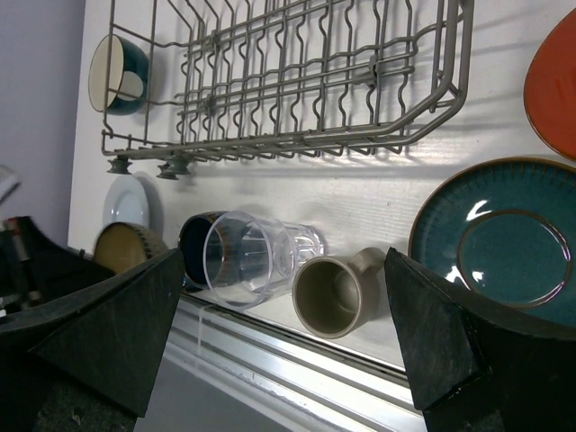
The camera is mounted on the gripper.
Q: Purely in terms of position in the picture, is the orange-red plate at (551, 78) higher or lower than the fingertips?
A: higher
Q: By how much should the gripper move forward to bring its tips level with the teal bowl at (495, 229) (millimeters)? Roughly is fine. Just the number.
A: 74
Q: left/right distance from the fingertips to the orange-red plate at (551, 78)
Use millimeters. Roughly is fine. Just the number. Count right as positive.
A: +172
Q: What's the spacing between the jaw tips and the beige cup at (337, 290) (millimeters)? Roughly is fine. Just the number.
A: 193
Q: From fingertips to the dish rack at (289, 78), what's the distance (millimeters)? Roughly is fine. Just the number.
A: 283
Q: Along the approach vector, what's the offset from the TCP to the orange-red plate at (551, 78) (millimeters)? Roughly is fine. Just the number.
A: 134
